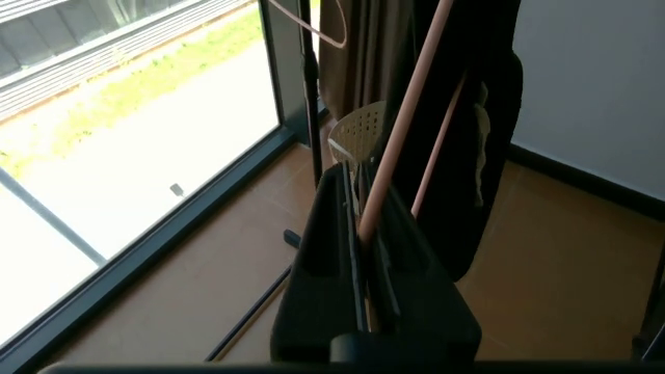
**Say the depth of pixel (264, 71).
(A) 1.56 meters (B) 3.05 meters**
A

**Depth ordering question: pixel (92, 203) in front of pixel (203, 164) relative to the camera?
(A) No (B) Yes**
B

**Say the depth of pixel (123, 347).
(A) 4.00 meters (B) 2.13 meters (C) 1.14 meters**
C

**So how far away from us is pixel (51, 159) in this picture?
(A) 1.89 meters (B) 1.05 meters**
B

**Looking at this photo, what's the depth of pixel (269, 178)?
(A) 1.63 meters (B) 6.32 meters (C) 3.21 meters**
A

